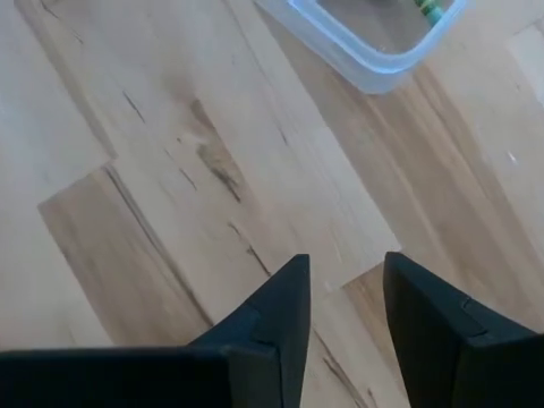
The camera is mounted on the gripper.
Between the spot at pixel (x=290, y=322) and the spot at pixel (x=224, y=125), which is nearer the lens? Comparing the spot at pixel (x=224, y=125) with the spot at pixel (x=290, y=322), the nearer to the camera is the spot at pixel (x=290, y=322).
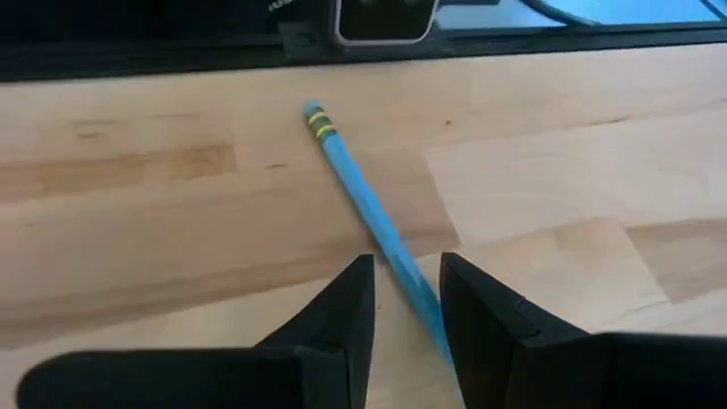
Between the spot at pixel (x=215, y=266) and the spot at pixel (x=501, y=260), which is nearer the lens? Comparing the spot at pixel (x=501, y=260) with the spot at pixel (x=215, y=266), the nearer to the camera is the spot at pixel (x=215, y=266).
